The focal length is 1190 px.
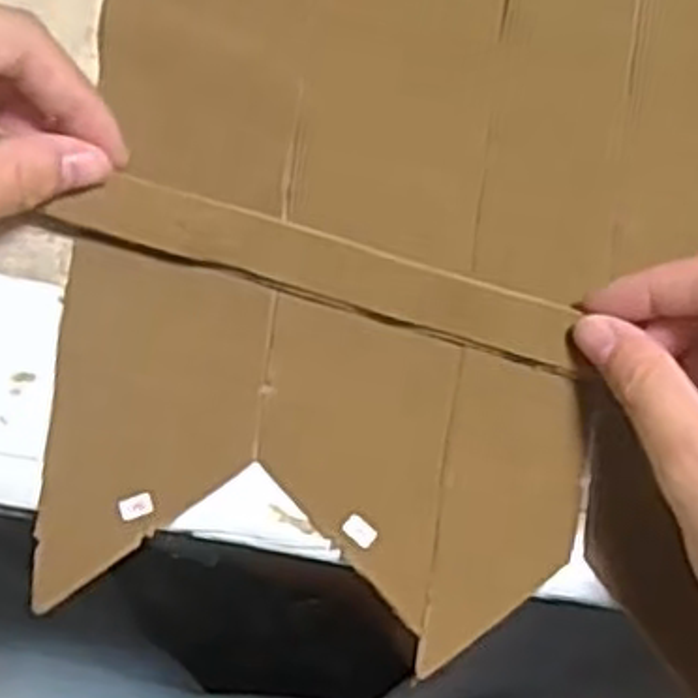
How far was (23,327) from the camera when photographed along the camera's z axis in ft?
1.068

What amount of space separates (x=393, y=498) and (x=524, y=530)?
1.48 inches

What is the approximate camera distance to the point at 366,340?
32.5 centimetres

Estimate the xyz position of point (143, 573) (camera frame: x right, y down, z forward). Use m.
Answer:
(-0.099, 0.108, 0.575)

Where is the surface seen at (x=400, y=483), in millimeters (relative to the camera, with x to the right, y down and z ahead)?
(14, 36, 320)

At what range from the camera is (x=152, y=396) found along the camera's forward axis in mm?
323

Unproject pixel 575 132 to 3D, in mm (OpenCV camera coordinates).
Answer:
(65, -61, 340)

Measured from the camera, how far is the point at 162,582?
1.893 ft

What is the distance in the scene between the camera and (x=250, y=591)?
0.581m

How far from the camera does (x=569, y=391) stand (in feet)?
1.076

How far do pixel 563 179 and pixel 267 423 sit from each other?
0.108m

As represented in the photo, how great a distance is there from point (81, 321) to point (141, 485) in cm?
4.7

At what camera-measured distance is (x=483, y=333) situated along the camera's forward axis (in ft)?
1.072

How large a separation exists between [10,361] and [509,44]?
0.164 meters

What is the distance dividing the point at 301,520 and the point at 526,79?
0.140m

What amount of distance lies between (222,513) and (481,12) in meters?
0.159

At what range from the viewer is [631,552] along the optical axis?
1.061 feet

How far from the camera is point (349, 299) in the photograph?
1.066 ft
